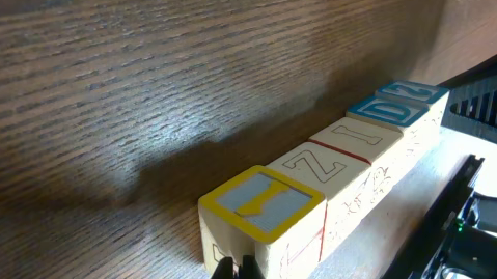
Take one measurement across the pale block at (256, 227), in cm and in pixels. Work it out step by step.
Real size ≈ 4.1 cm
Edge pixels: (199, 204), (319, 252)
Apparent size = √((319 − 199)² + (252 − 204)²) = 129 px
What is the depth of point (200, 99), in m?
0.092
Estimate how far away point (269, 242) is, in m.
0.087
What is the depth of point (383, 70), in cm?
17.1
